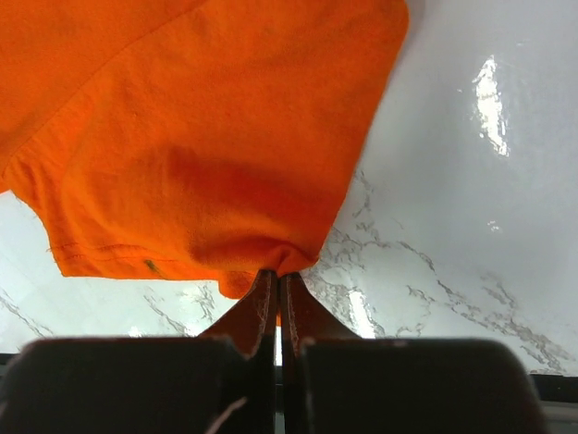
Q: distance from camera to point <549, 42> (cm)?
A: The camera is 9.7 cm from point <549, 42>.
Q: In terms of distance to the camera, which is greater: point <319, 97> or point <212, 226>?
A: Probably point <212, 226>.
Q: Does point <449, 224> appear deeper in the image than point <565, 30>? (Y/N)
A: Y
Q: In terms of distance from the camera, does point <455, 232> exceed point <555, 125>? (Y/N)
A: Y
